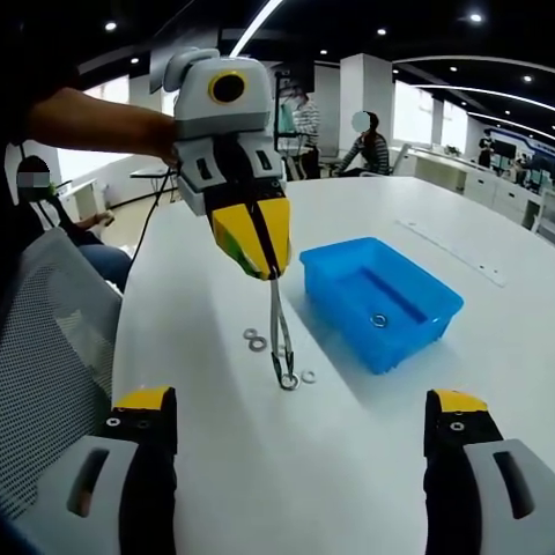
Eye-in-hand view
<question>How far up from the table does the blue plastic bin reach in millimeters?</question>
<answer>53 millimeters.</answer>
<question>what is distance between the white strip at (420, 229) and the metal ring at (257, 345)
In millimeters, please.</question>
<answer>450 millimeters.</answer>
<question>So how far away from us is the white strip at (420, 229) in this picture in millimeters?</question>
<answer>506 millimeters.</answer>
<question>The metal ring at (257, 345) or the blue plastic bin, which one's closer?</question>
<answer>The metal ring.</answer>
